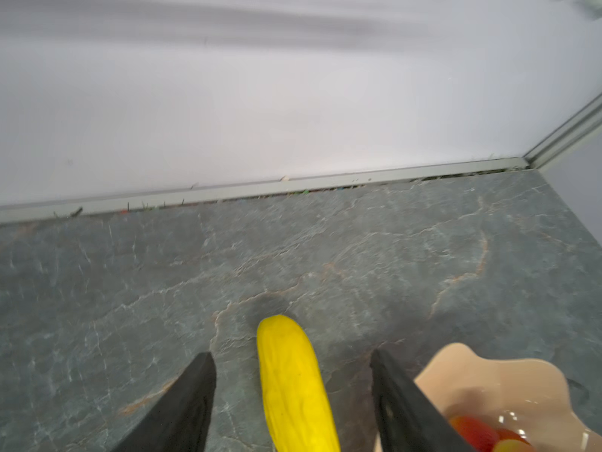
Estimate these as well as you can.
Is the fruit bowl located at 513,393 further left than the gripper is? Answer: No
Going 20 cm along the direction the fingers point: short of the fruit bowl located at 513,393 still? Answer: No
